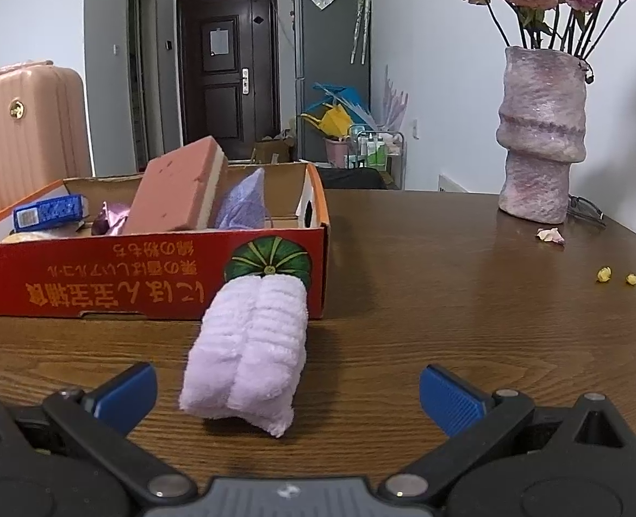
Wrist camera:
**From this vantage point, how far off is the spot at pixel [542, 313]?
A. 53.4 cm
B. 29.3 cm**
B. 29.3 cm

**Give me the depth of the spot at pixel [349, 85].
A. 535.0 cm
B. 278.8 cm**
B. 278.8 cm

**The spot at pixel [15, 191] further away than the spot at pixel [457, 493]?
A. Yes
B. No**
A. Yes

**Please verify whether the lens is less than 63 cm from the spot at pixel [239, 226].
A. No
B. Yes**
B. Yes

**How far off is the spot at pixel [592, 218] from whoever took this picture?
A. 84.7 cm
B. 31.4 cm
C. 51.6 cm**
C. 51.6 cm

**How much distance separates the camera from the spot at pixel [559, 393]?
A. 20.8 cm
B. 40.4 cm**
A. 20.8 cm

